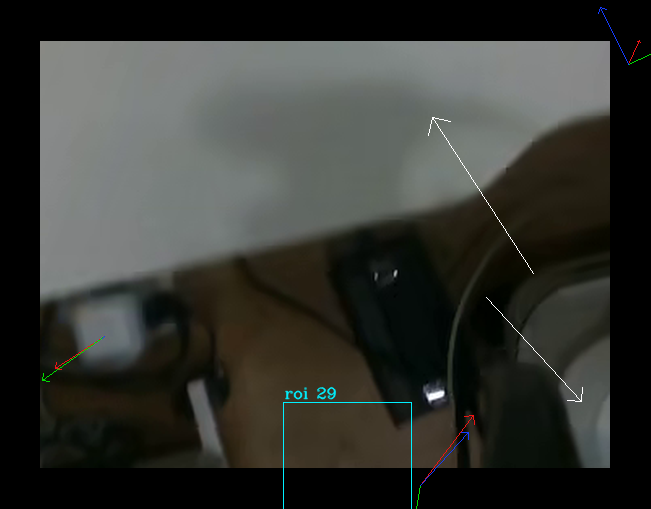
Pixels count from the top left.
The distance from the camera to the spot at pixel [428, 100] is 45cm.
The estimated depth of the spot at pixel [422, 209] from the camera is 46cm.
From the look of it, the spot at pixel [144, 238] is 47cm from the camera.
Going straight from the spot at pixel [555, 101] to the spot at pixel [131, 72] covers 19cm.
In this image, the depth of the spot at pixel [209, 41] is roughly 45cm.
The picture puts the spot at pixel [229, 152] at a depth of 46cm.
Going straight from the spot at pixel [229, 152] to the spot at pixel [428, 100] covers 9cm.
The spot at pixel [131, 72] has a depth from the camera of 45cm.
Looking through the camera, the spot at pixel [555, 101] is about 45cm away.
